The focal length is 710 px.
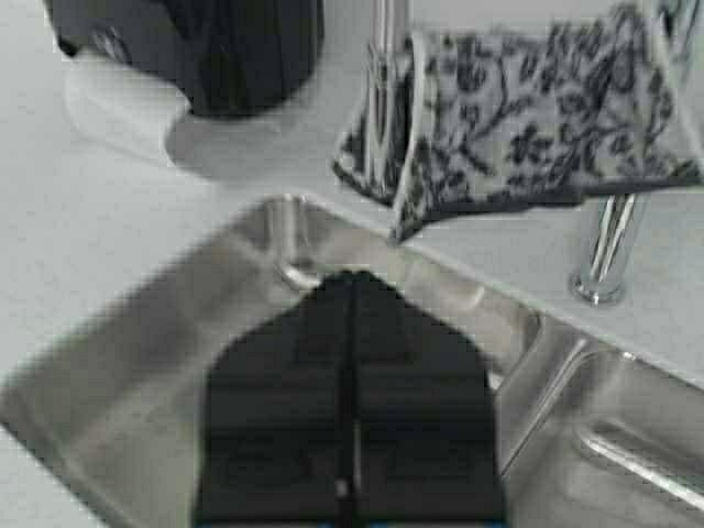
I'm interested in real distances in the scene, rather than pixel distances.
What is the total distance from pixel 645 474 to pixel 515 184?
306 millimetres

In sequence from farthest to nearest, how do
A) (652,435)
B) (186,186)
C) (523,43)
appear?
(186,186)
(652,435)
(523,43)

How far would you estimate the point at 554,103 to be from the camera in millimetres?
474

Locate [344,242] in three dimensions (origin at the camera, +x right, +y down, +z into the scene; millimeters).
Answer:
(-39, -7, 752)

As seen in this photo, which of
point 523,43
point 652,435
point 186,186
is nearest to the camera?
point 523,43

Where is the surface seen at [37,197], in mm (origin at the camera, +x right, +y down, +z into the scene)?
(-365, -56, 754)

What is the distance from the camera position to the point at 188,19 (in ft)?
2.062

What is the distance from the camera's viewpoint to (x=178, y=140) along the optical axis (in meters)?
0.759

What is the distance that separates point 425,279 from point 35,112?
1.771 ft

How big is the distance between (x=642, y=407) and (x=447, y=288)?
0.671 feet

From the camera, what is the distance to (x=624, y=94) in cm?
46.8

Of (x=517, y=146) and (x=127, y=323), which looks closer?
(x=517, y=146)

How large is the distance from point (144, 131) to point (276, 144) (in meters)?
0.155

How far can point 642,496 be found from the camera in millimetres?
633

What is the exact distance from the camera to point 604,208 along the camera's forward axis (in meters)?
0.567

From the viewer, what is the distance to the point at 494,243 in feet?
2.284

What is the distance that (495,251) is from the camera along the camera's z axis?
0.688 metres

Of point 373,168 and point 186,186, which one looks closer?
point 373,168

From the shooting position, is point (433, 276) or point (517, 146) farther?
point (433, 276)

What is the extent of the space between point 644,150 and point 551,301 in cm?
19.2

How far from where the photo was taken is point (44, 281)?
662mm

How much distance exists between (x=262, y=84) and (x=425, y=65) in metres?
0.301

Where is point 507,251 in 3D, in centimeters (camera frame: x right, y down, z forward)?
(12.2, 0.2, 68.7)
